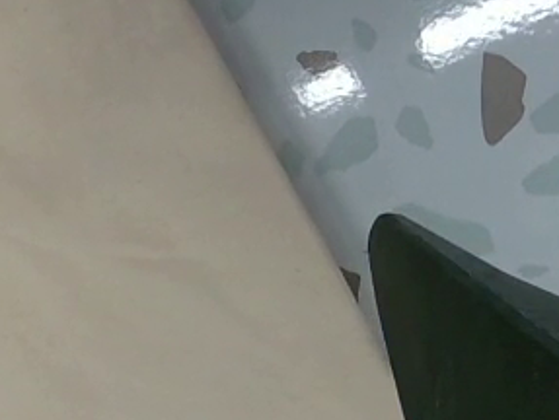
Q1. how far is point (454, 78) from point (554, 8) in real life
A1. Close to 3.0cm.

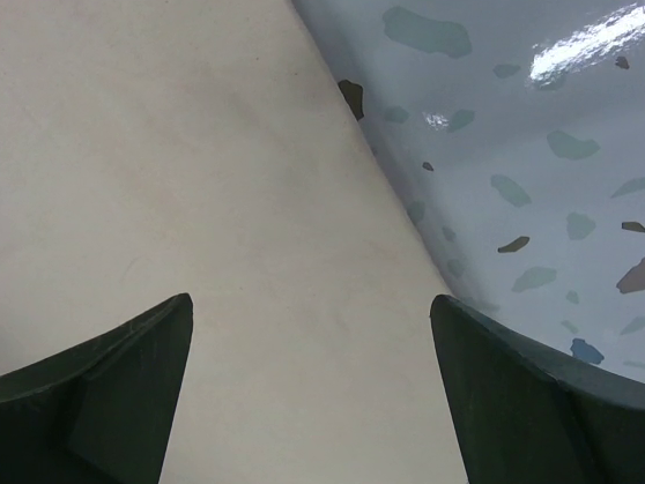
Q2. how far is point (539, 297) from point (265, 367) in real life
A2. Close to 17.3cm.

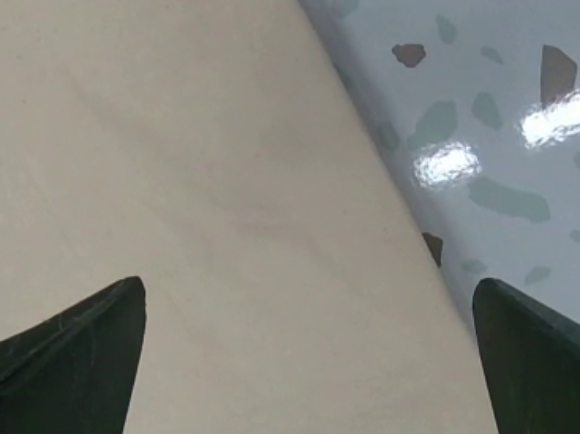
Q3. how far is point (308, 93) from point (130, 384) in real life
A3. Close to 12.5cm.

